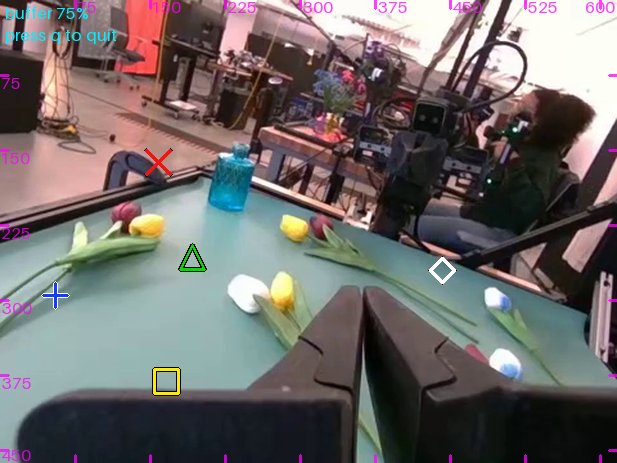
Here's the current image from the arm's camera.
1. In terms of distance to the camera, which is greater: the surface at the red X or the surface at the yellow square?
The surface at the red X.
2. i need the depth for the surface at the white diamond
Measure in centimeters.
About 73.0 centimetres.
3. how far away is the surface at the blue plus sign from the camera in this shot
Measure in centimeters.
About 36.9 centimetres.
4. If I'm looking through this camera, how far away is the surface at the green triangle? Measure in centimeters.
About 50.8 centimetres.
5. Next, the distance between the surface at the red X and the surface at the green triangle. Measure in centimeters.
About 345.8 centimetres.
